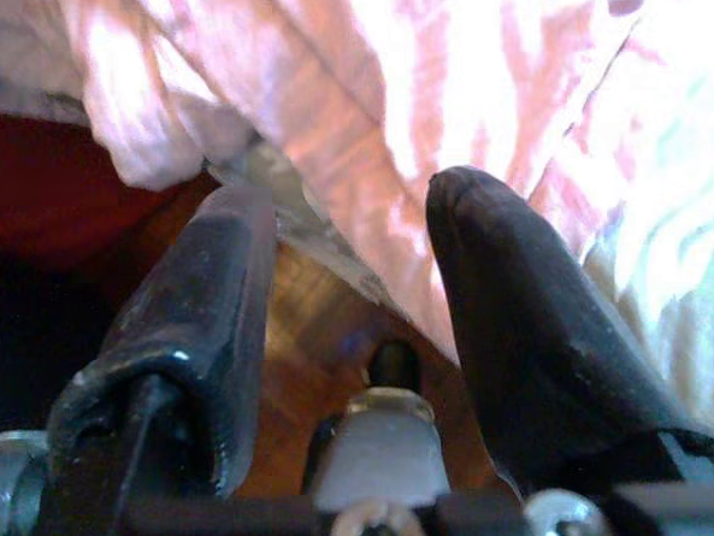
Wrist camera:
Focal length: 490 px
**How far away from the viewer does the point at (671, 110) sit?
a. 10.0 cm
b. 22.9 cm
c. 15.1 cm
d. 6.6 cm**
b. 22.9 cm

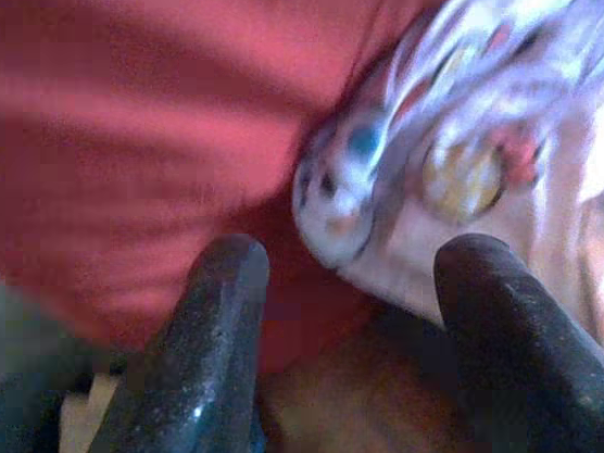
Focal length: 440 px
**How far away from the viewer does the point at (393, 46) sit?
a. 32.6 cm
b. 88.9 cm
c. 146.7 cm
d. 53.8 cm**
a. 32.6 cm

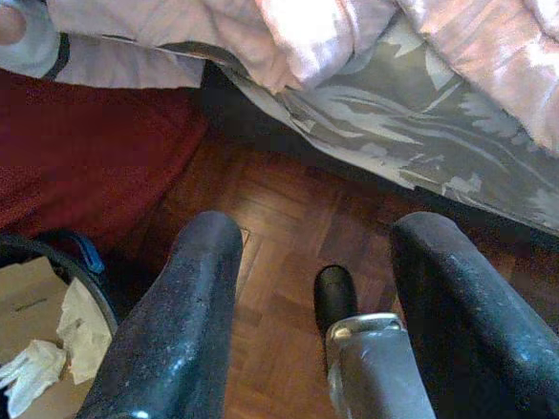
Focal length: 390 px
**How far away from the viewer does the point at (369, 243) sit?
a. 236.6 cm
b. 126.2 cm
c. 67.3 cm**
c. 67.3 cm

